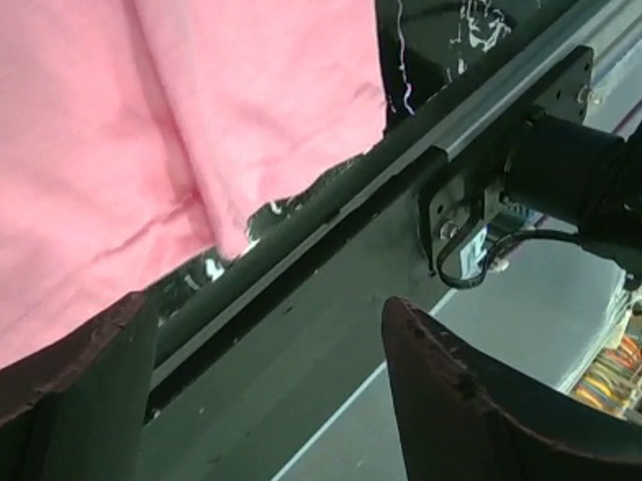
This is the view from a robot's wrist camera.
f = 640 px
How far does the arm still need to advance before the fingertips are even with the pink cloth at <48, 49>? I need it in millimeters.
Approx. 82 mm.

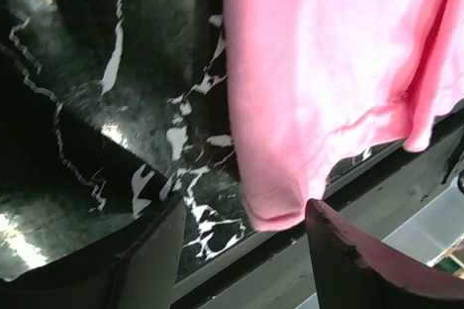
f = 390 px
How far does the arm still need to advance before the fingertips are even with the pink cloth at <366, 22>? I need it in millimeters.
Approx. 51 mm.

